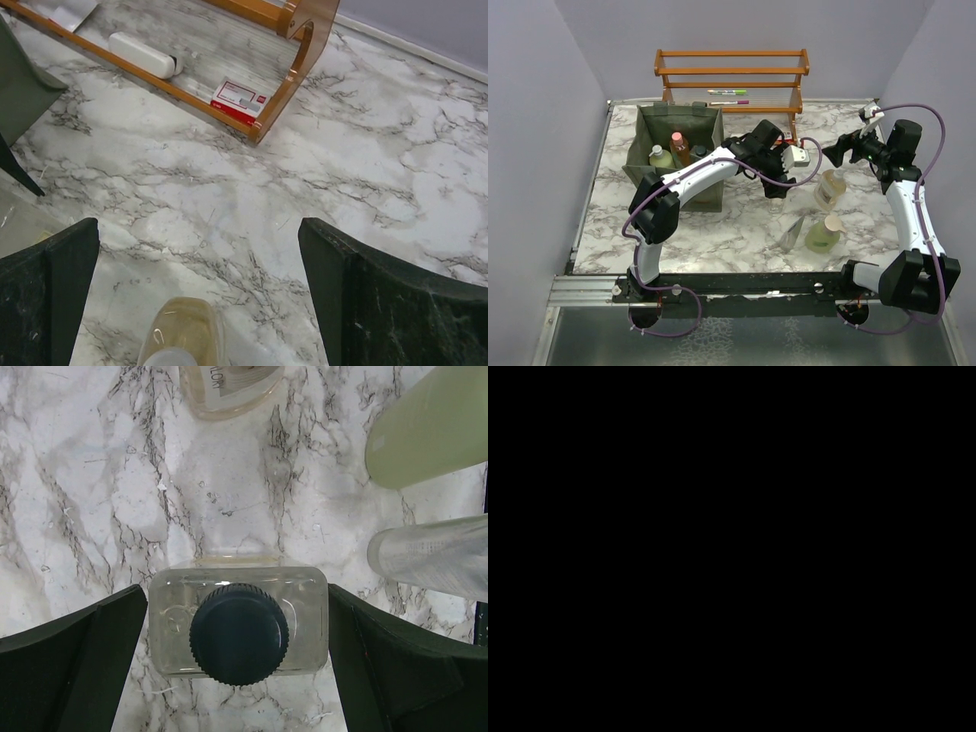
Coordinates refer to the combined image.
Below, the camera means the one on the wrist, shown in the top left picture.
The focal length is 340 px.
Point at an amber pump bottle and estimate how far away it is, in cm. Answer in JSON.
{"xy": [179, 352], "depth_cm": 18.4}
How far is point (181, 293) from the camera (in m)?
0.36
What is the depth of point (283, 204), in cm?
39.5
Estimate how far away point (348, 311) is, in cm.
9.9
